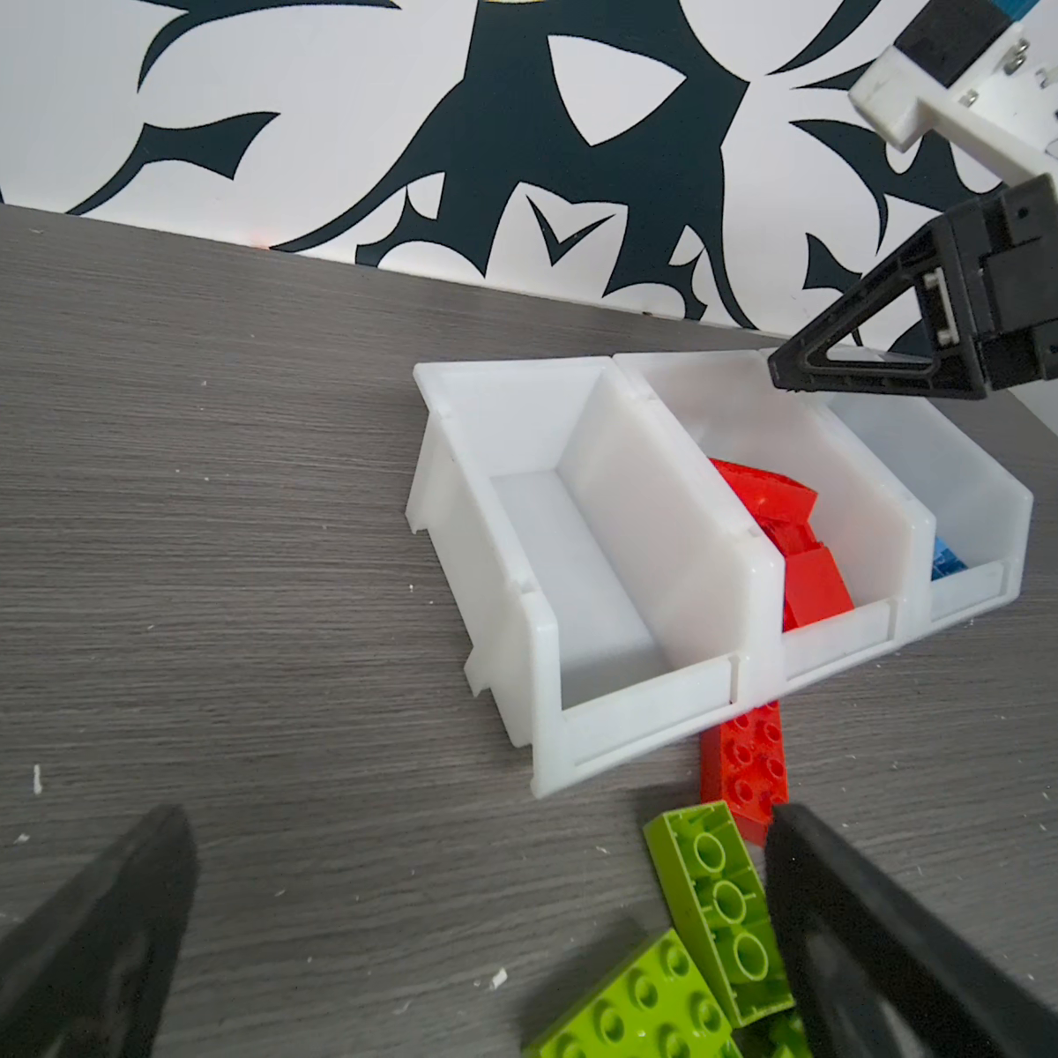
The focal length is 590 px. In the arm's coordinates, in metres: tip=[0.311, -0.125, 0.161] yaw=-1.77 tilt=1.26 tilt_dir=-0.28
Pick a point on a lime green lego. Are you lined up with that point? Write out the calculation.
Lime green lego: pixel (711, 887)
Going straight down, the gripper lands at: (353, 1000)
Offset right in the image: about 0.130 m
Offset up in the image: about 0.033 m
Image right, in the arm's axes = (cos(yaw), sin(yaw)) = (cos(-1.77), sin(-1.77)) = (-0.198, -0.980)
Image up, in the arm's axes = (-sin(yaw), cos(yaw)) = (0.980, -0.198)
Move = offset right * image right + offset up * image up = 0.130 * (-0.198, -0.980) + 0.033 * (0.980, -0.198) = (0.007, -0.134) m
New position = tip + move = (0.311, -0.125) + (0.007, -0.134) = (0.318, -0.259) m
Distance to move = sqrt(0.007^2 + (-0.134)^2) = 0.134 m
Lined up (within 0.02 m)? 0.134 >= 0.02, so no
